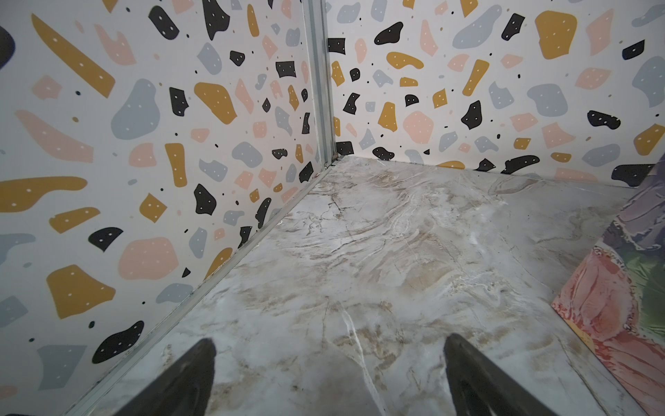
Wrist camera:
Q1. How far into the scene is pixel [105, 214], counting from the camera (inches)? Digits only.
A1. 9.3

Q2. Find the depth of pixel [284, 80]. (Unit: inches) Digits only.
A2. 16.5

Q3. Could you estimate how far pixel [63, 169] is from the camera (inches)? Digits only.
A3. 8.1

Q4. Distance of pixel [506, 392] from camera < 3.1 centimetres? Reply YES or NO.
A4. NO.

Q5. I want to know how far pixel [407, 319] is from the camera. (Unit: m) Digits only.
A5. 0.219

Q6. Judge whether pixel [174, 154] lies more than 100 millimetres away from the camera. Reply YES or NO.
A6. YES.

